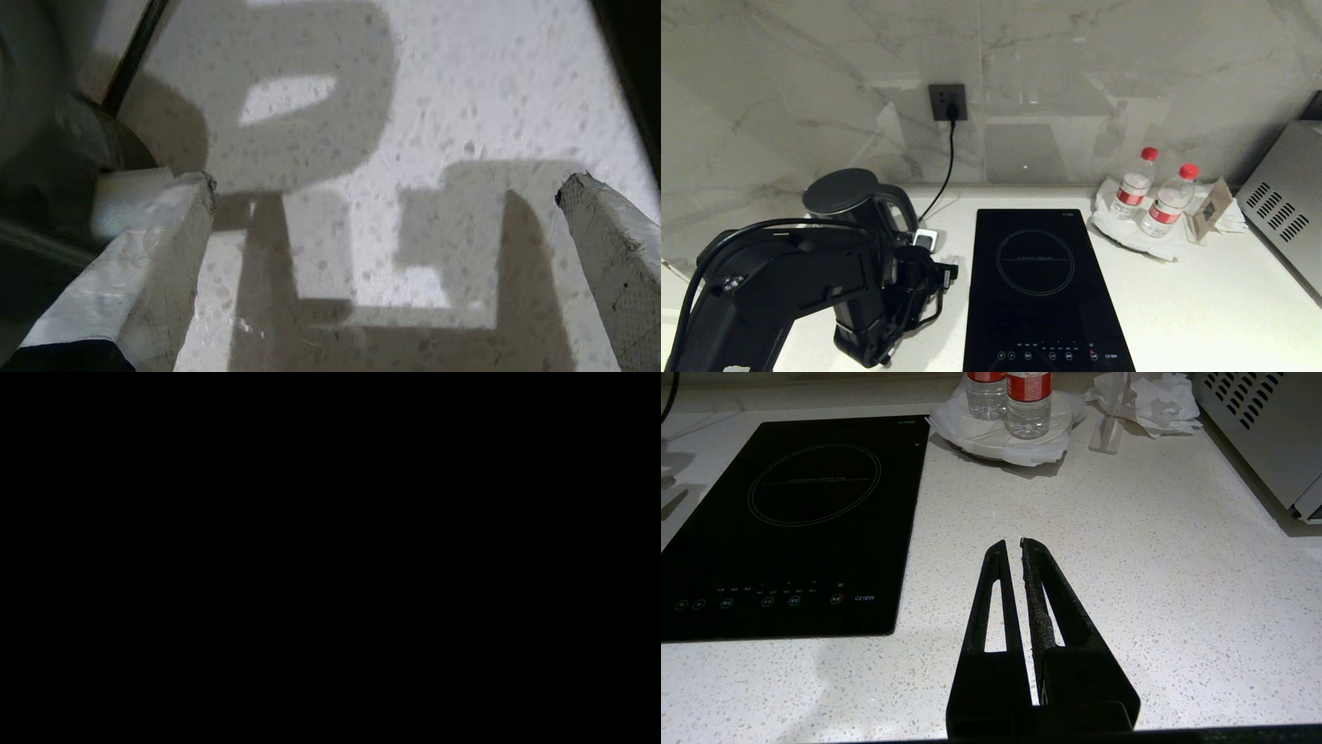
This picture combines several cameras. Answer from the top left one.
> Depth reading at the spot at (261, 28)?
The distance from the camera to the spot at (261, 28) comes out to 7.8 inches.
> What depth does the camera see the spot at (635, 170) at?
Looking through the camera, the spot at (635, 170) is about 5.8 inches away.
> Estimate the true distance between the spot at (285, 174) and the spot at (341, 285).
The 3D distance between the spot at (285, 174) and the spot at (341, 285) comes to 1.9 inches.
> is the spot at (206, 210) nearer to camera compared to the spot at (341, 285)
yep
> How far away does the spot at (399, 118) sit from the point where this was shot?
The spot at (399, 118) appears at a camera distance of 6.7 inches.
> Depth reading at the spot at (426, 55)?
From where the picture was taken, the spot at (426, 55) is about 7.1 inches away.
